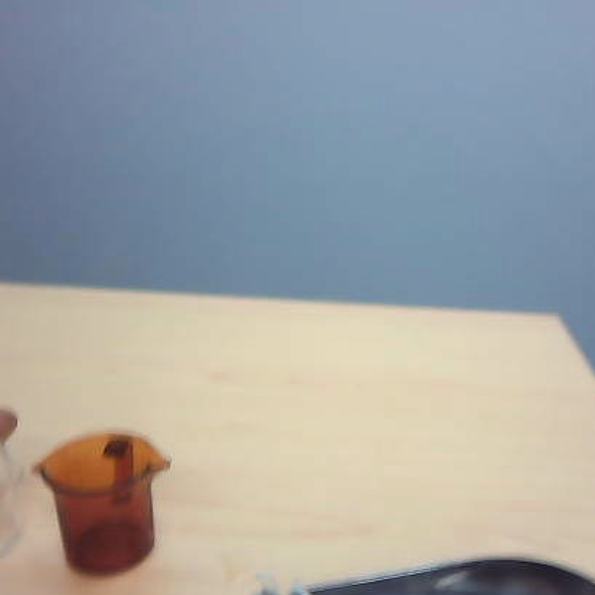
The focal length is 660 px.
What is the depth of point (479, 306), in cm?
195.2
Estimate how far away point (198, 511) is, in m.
0.42
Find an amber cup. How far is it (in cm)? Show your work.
Pixel: (99, 473)
Endpoints: (92, 436), (135, 564)
Apparent size = √((135 - 92)² + (564 - 436)²) = 135 px
Real size ≈ 7.8 cm
Depth = focal length × real size / apparent size = 660 × 7.8 / 135 = 38.1 cm
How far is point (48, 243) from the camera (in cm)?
182.9
